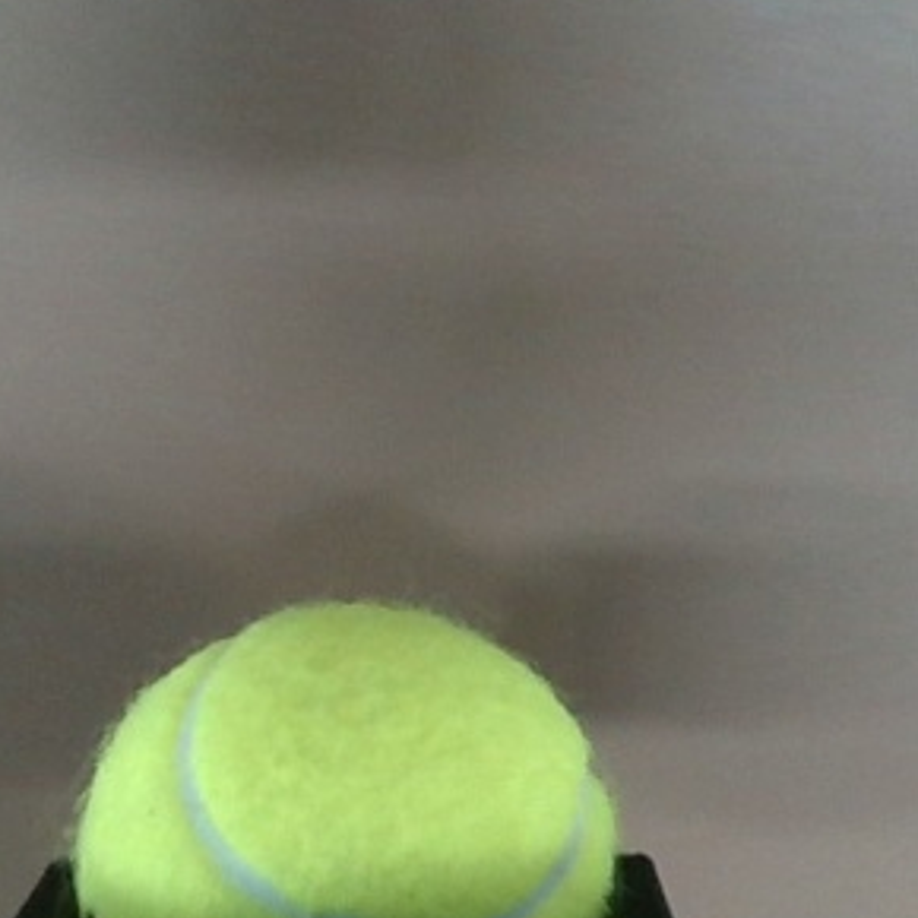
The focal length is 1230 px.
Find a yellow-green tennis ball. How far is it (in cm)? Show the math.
Position in the image: (343, 846)
Endpoints: (80, 902), (606, 902)
Span in pixels = 606 - 80 = 526 px
Real span ~ 5.8 cm
Distance = focal length * real span / span in pixels = 1230 * 5.8 / 526 = 13.6 cm
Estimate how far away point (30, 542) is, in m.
0.216
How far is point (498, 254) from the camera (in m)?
0.189
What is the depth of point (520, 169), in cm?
18.4
